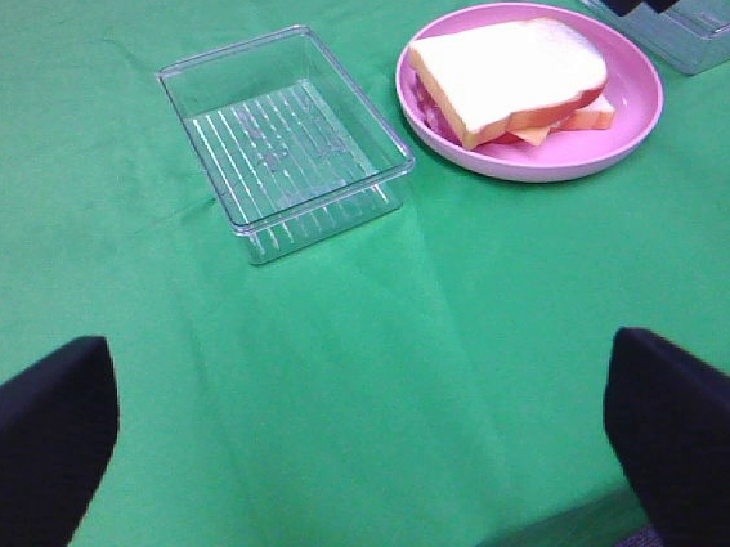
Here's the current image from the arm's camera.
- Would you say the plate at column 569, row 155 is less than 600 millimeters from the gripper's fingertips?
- yes
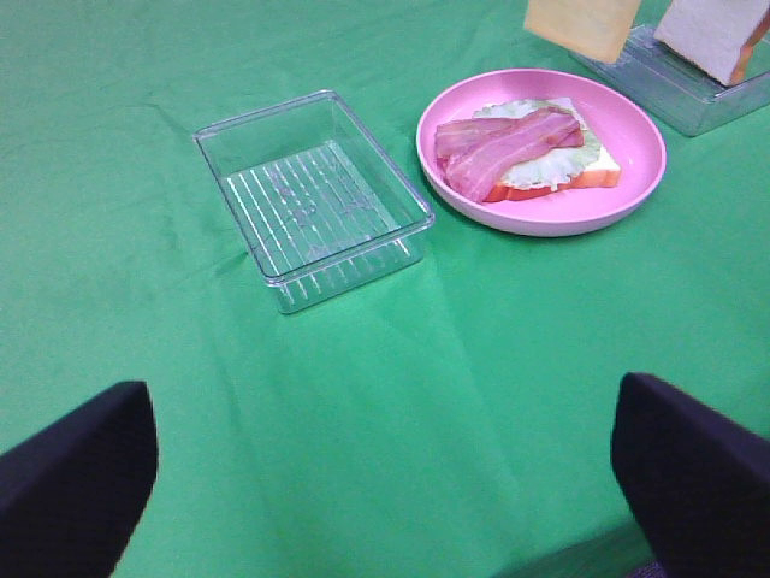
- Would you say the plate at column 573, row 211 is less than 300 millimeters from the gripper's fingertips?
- no
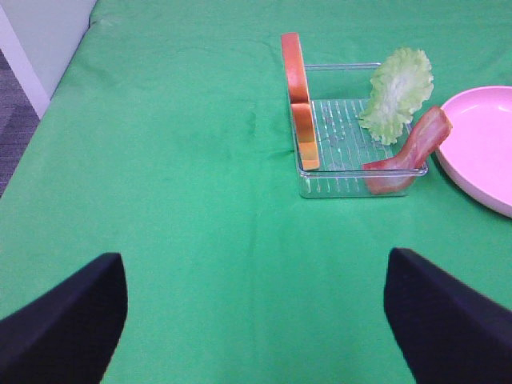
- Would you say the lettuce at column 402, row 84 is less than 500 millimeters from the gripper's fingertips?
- yes
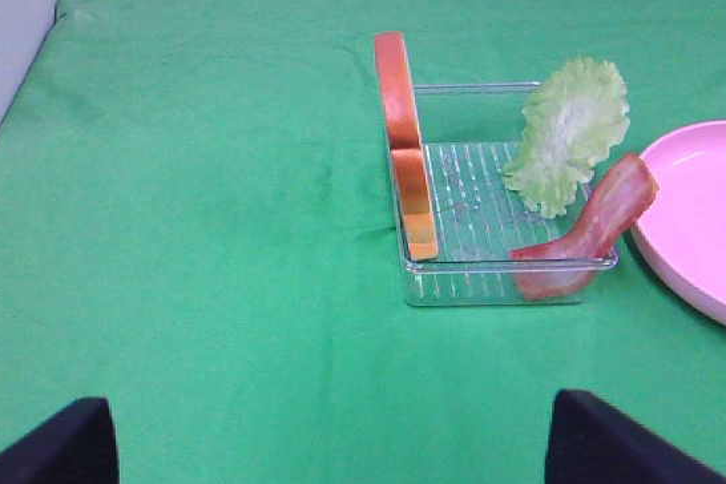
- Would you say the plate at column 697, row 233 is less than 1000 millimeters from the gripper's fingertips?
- yes
